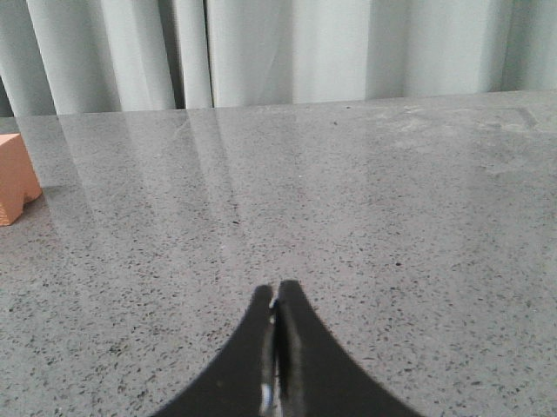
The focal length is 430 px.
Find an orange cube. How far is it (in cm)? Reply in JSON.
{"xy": [20, 188], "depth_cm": 37.0}
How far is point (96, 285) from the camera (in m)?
0.270
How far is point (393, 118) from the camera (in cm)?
54.3
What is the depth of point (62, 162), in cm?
48.5
